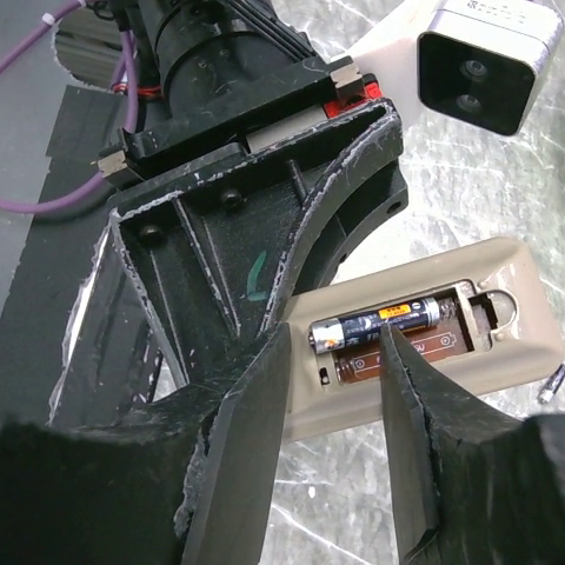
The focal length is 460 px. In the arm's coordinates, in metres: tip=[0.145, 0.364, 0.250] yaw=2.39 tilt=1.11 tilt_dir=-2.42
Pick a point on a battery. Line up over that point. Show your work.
Battery: pixel (333, 334)
Where the gripper would land: (331, 337)
Gap right in the image ≈ 0.001 m
Gap up in the image ≈ 0.001 m
Image right, in the arm's axes = (cos(yaw), sin(yaw)) = (cos(2.39), sin(2.39)) = (-0.731, 0.683)
Image up, in the arm's axes = (-sin(yaw), cos(yaw)) = (-0.683, -0.731)
Move = gap right × image right + gap up × image up = 0.001 × (-0.731, 0.683) + 0.001 × (-0.683, -0.731) = (-0.001, 0.000) m
Goal = tip + move = (0.145, 0.364) + (-0.001, 0.000) = (0.144, 0.364) m
Distance to move = √((-0.001)² + 0.000²) = 0.001 m
Lined up before moving (within 0.02 m)? 0.001 < 0.02, so yes
